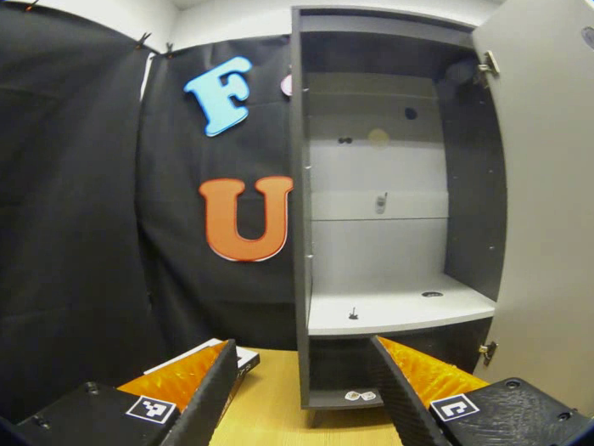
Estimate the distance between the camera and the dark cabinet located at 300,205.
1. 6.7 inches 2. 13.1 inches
2
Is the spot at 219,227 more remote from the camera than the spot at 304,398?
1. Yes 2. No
1
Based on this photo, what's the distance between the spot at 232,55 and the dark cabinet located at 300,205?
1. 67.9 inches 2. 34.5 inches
2
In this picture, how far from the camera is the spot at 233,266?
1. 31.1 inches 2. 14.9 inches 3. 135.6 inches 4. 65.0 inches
1
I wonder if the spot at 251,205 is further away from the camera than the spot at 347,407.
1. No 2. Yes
2
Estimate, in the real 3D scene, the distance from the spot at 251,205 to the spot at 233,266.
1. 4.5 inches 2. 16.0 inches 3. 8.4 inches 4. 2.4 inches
3
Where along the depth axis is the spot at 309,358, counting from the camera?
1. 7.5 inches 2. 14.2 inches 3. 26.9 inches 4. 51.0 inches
2
